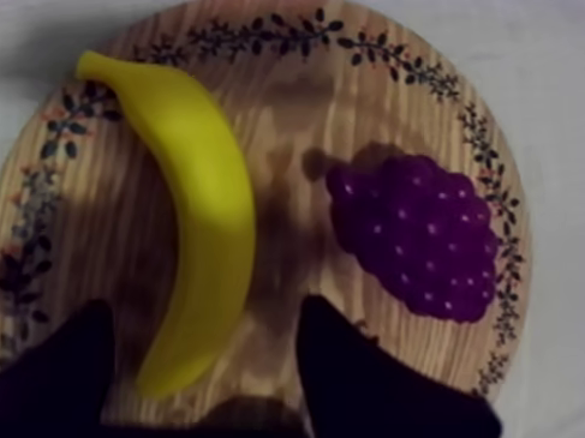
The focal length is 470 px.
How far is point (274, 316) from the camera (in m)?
0.221
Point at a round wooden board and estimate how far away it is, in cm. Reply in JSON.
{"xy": [48, 180], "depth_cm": 18.4}
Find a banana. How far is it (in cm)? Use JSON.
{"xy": [198, 228], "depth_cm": 17.3}
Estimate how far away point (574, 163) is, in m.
0.262
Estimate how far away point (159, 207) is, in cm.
20.1
